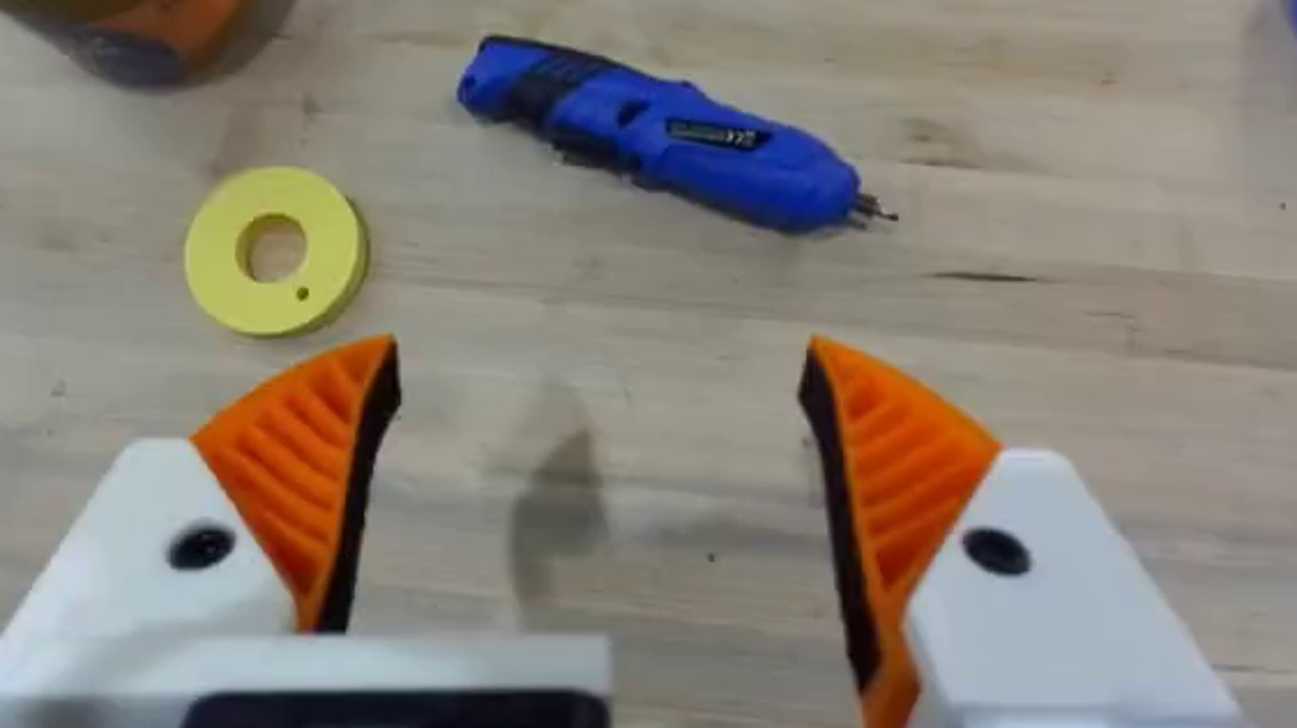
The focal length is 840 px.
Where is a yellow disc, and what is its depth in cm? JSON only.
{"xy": [293, 302], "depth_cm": 42.0}
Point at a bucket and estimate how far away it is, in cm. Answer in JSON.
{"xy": [143, 21], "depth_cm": 40.9}
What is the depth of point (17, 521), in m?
0.415
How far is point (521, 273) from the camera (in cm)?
43.6
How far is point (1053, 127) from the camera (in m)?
0.445
